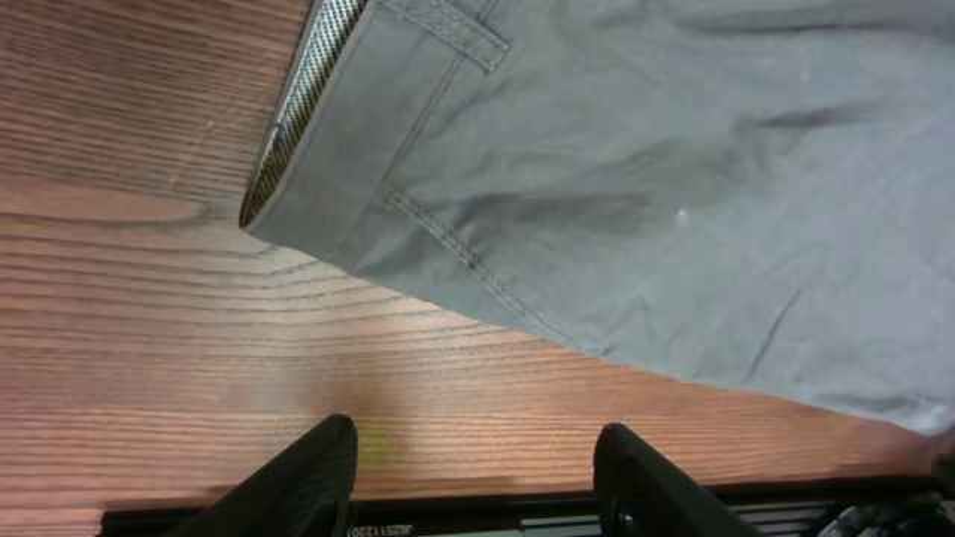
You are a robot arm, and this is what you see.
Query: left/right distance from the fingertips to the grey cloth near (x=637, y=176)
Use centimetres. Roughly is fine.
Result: right by 7 centimetres
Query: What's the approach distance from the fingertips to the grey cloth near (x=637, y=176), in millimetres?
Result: 147 millimetres
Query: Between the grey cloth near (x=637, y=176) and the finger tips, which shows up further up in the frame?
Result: the grey cloth near (x=637, y=176)
